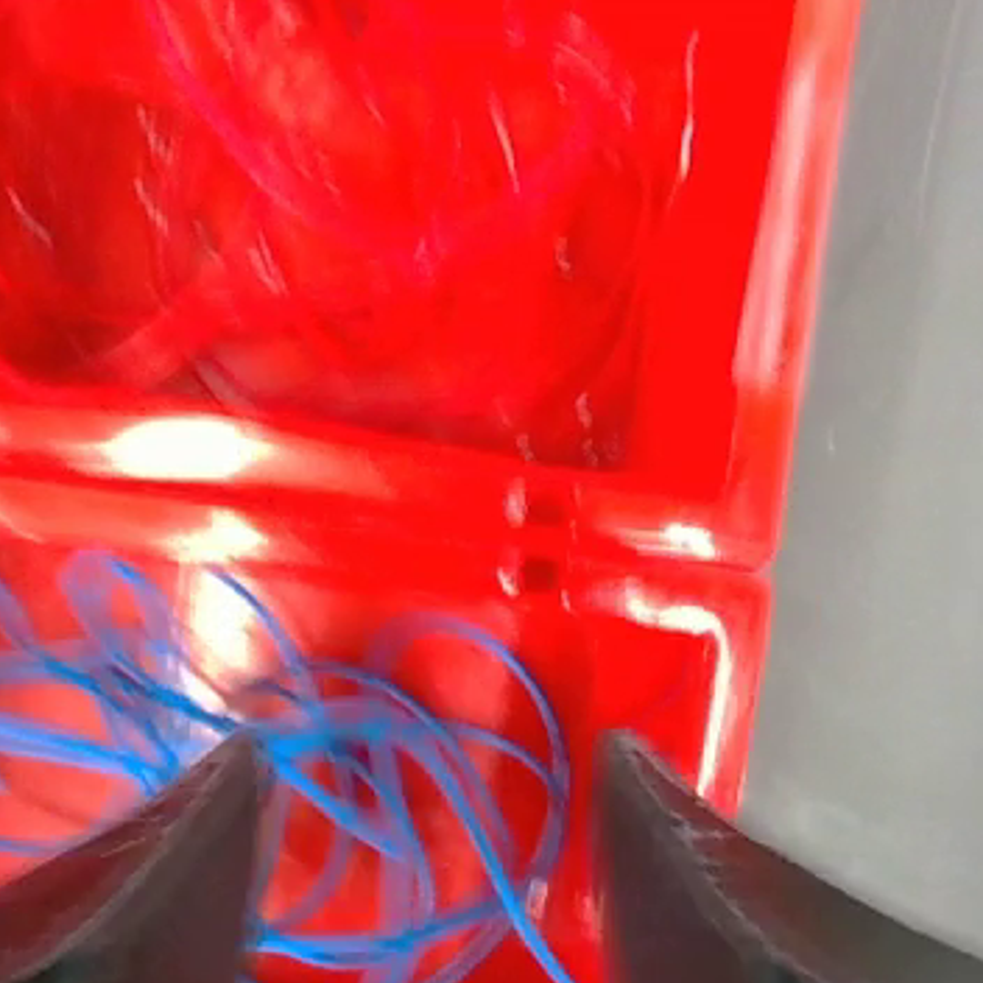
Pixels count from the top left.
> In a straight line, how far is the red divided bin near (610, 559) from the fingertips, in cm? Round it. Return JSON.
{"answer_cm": 4}
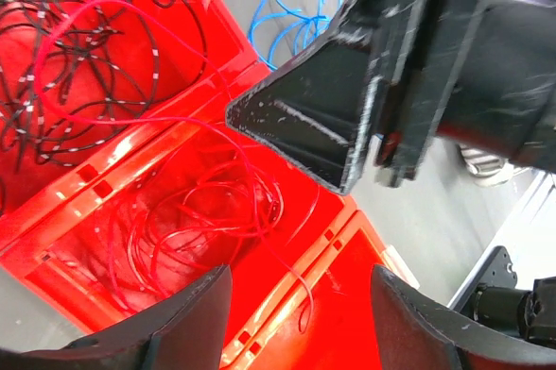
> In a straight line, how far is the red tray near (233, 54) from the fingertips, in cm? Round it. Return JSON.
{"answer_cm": 15}
